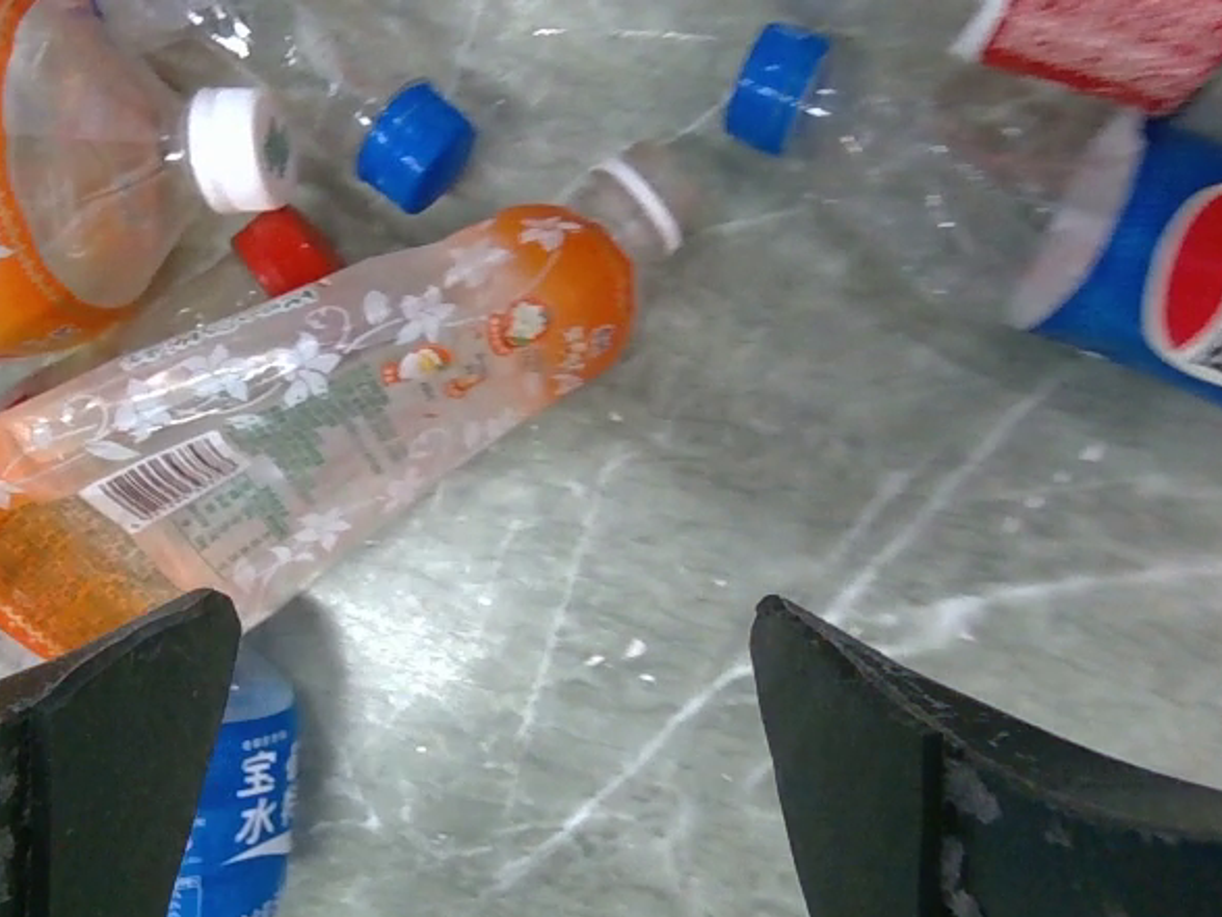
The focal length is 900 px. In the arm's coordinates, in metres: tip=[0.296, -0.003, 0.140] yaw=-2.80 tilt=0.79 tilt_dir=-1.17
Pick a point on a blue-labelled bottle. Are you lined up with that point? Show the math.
Blue-labelled bottle: at (1083, 223)
Where the gripper would land if it went straight down: (535, 521)
Offset right in the image ≈ 0.128 m
Offset up in the image ≈ 0.077 m
Image right, in the arm's axes = (cos(yaw), sin(yaw)) = (cos(-2.80), sin(-2.80)) = (-0.942, -0.335)
Image up, in the arm's axes = (-sin(yaw), cos(yaw)) = (0.335, -0.942)
Move = offset right · image right + offset up · image up = 0.128 · (-0.942, -0.335) + 0.077 · (0.335, -0.942) = (-0.095, -0.115) m
Target = tip + move = (0.296, -0.003) + (-0.095, -0.115) = (0.201, -0.118) m
Distance to move = √((-0.095)² + (-0.115)²) = 0.149 m
Lined up (within 0.02 m)? 0.149 ≥ 0.02, so no
